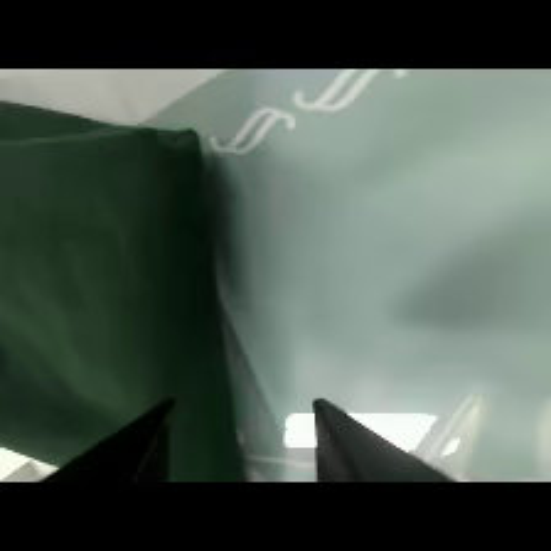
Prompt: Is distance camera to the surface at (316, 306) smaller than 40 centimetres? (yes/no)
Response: Yes

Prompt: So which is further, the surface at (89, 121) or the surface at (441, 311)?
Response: The surface at (89, 121)

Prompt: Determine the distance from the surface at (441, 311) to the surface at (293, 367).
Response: 6.5 centimetres

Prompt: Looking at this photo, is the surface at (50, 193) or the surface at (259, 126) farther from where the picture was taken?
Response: The surface at (50, 193)

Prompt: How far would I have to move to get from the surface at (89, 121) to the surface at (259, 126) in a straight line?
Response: 8.1 centimetres

